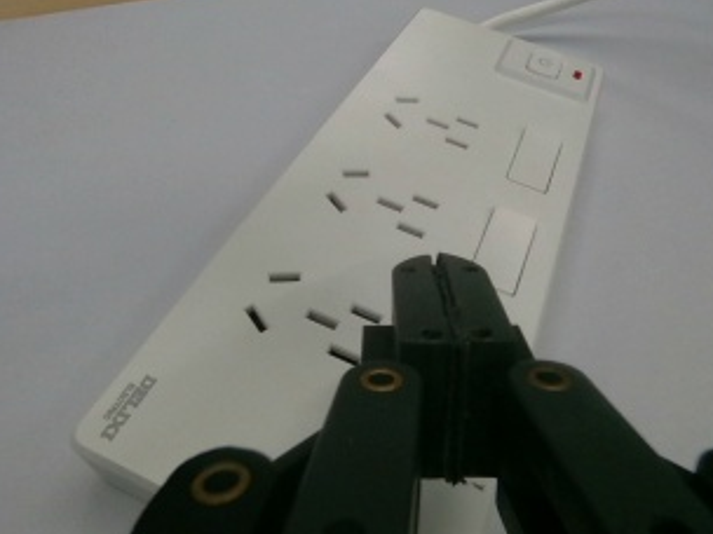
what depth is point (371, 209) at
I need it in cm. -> 15.0 centimetres
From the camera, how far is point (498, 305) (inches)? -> 3.4 inches
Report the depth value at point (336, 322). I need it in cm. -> 12.7 centimetres
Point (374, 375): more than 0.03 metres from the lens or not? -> Yes
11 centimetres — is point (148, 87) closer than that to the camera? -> No
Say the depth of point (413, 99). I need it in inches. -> 7.2 inches
